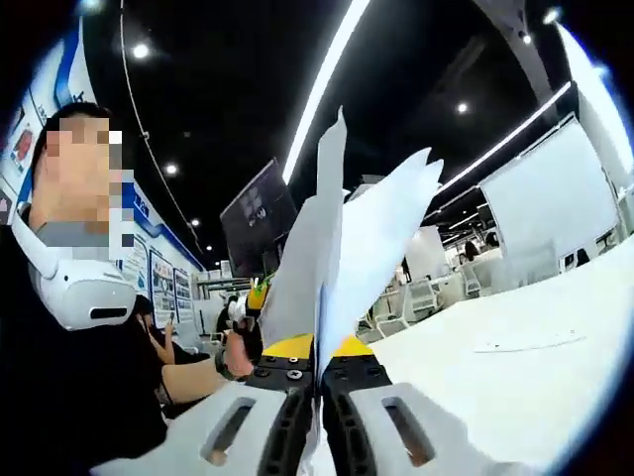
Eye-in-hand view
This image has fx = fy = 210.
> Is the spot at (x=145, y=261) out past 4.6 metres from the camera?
no
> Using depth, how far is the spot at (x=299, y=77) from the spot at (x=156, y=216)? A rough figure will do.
roughly 2.7 metres
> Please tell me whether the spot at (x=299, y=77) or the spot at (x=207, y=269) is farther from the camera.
the spot at (x=207, y=269)
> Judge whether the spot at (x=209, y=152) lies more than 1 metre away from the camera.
yes
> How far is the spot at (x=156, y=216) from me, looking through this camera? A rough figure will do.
roughly 2.4 metres
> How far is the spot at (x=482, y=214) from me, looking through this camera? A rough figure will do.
roughly 2.2 metres
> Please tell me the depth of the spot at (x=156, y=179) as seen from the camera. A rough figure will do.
roughly 2.3 metres
